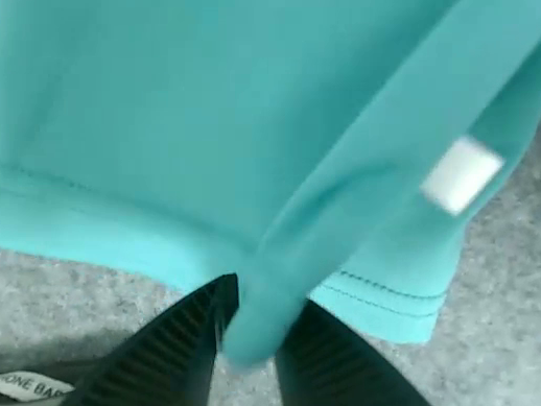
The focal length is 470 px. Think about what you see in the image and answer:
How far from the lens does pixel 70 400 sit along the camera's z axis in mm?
82

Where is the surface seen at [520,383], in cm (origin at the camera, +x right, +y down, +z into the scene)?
(9.3, 6.7, 17.6)

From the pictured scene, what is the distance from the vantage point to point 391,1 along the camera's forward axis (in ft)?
0.39

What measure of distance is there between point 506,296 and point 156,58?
13.5 centimetres

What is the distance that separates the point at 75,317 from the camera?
6.44 inches

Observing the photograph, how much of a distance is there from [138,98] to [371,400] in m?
0.09

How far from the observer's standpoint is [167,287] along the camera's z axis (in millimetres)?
159

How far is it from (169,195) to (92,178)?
2.1 cm

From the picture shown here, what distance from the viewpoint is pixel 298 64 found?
0.403 ft

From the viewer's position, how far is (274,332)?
10.9 centimetres

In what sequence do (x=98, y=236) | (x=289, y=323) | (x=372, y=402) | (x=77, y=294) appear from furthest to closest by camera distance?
(x=77, y=294)
(x=98, y=236)
(x=289, y=323)
(x=372, y=402)

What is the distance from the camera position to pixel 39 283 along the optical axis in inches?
6.22

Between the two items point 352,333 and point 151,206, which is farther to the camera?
point 151,206

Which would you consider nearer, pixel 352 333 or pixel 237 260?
pixel 352 333

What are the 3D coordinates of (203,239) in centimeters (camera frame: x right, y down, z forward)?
(-2.0, 1.1, 13.7)

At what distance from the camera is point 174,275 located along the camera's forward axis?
0.457 ft

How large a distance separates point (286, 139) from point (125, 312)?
0.277 ft

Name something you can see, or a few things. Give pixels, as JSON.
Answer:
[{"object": "label", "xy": [462, 174]}]
